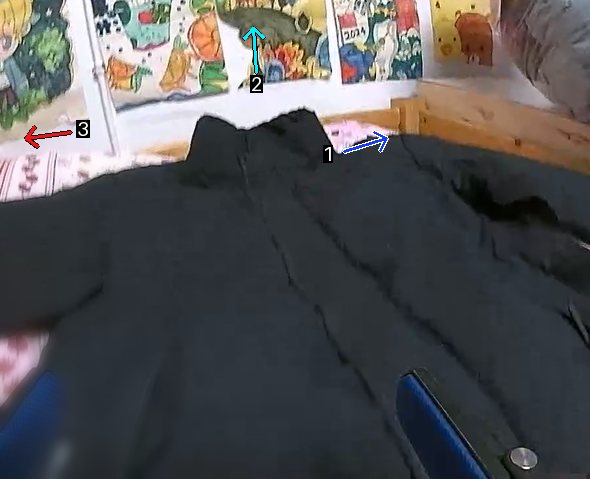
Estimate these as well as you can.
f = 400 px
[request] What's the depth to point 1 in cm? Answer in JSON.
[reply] {"answer_cm": 62.8}
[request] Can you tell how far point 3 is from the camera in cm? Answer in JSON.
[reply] {"answer_cm": 73.5}
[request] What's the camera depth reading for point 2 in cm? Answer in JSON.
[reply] {"answer_cm": 82.8}
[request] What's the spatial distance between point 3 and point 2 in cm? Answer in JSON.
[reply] {"answer_cm": 56.9}
